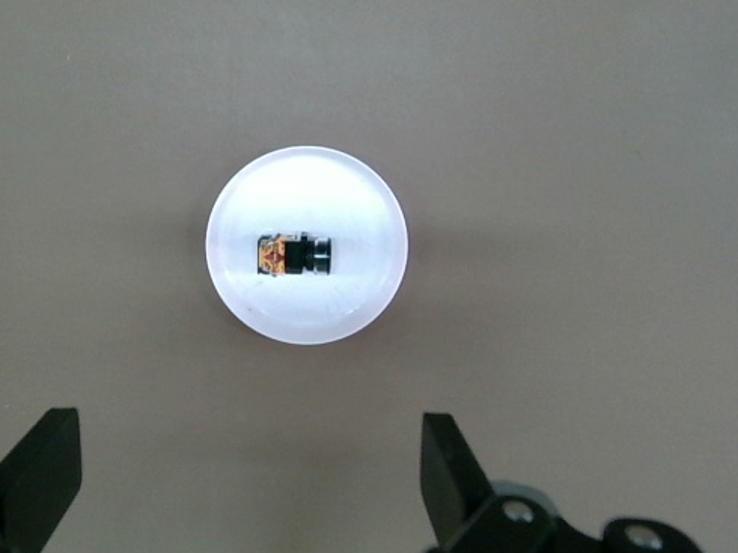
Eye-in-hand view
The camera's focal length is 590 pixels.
**Question:** Is the gripper currently to the right of the orange switch at (292, 255), so that it must move left?
**Answer:** No.

**Question:** How far does the hand have to reach forward to get level with the orange switch at (292, 255)?
**Answer:** 357 millimetres.

